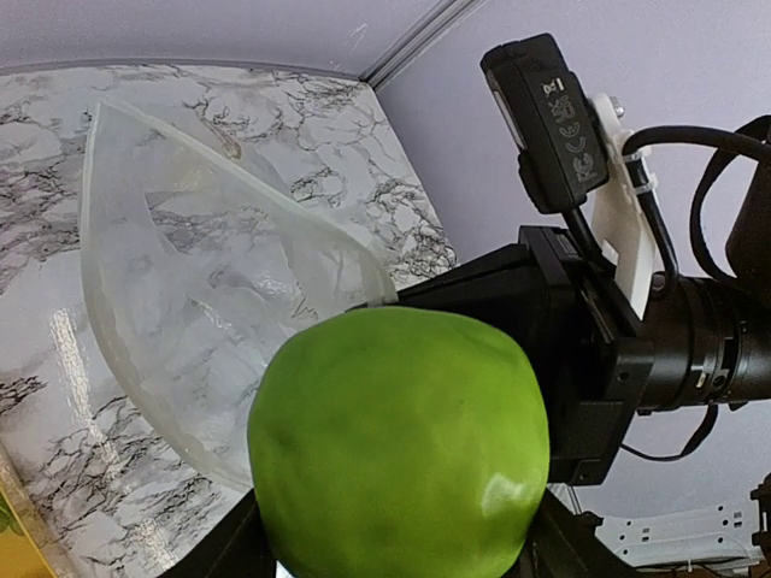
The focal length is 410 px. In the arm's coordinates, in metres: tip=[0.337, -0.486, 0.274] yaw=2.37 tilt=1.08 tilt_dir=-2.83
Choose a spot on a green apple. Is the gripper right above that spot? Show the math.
Green apple: at (400, 432)
Going straight down, the gripper lands at: (397, 508)
Offset right in the picture ≈ -0.020 m
Offset up in the picture ≈ 0.016 m
Picture right, in the arm's axes = (cos(yaw), sin(yaw)) = (cos(2.37), sin(2.37)) = (-0.717, 0.697)
Picture up, in the arm's axes = (-sin(yaw), cos(yaw)) = (-0.697, -0.717)
Move = offset right × picture right + offset up × picture up = -0.020 × (-0.717, 0.697) + 0.016 × (-0.697, -0.717) = (0.003, -0.025) m
Target = tip + move = (0.337, -0.486) + (0.003, -0.025) = (0.340, -0.511) m
Length of the move = √(0.003² + (-0.025)²) = 0.025 m
Lined up (within 0.02 m)? 0.025 ≥ 0.02, so no
